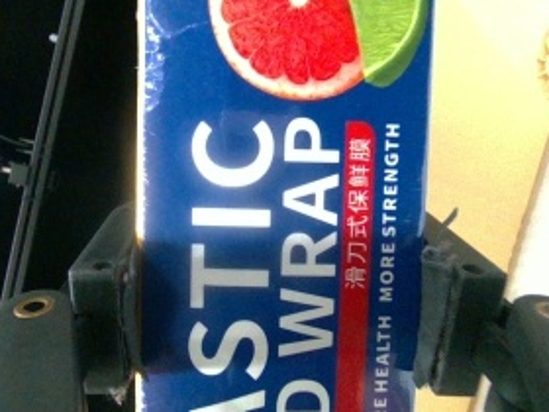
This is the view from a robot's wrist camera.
Q: What's the depth to point 451,97?
(a) 56 millimeters
(b) 143 millimeters
(c) 230 millimeters
(d) 89 millimeters
A: (c)
Q: If I'm looking through this camera, how far away is point 259,181?
(a) 74 millimeters
(b) 157 millimeters
A: (a)
Q: So is point 446,87 further from the camera than 360 millimeters, would you say?
(a) Yes
(b) No
A: (b)
Q: In this picture, how far from the camera is point 518,283?
(a) 272 millimeters
(b) 2327 millimeters
(c) 1138 millimeters
(d) 556 millimeters
A: (a)
Q: depth from camera for point 75,155
(a) 1930 millimeters
(b) 911 millimeters
A: (b)
Q: Distance from camera to point 51,34 minus distance to point 104,354: what is it?
(a) 363 millimeters
(b) 794 millimeters
(c) 537 millimeters
A: (b)
Q: I'm wondering how far point 518,283 is from point 75,155.
(a) 318 millimeters
(b) 448 millimeters
(c) 629 millimeters
(d) 885 millimeters
A: (d)
